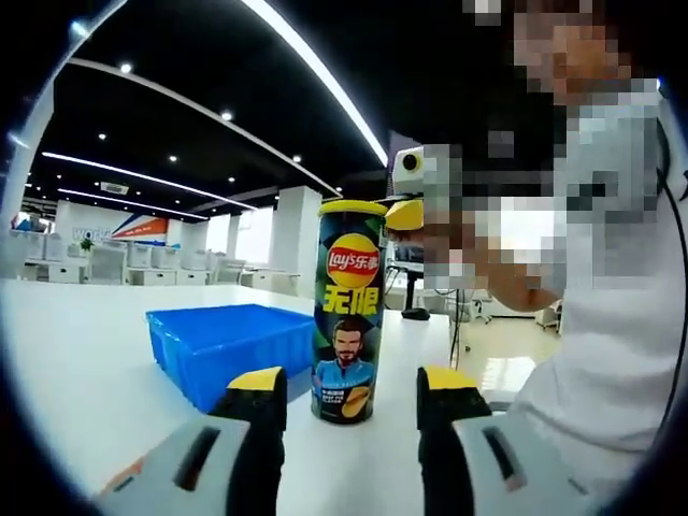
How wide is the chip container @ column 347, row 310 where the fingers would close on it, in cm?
It measures about 5.8 cm.
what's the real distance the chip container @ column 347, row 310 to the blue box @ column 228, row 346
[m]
Best guess: 0.118 m.
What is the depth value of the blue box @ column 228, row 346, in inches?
About 7.0 in.
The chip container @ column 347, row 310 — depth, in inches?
Maybe 7.1 in.
